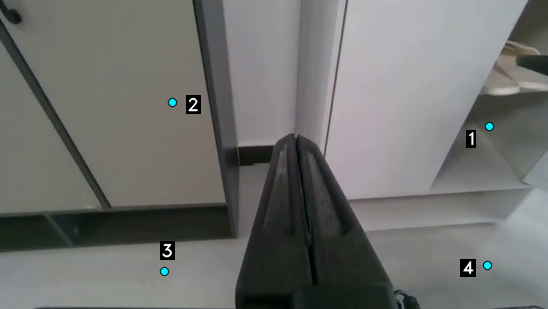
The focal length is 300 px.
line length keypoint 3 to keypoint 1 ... 84.9 cm
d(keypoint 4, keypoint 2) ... 74.6 cm
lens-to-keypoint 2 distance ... 45.2 cm
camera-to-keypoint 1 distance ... 73.6 cm
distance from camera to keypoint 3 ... 63.5 cm
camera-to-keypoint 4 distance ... 65.9 cm
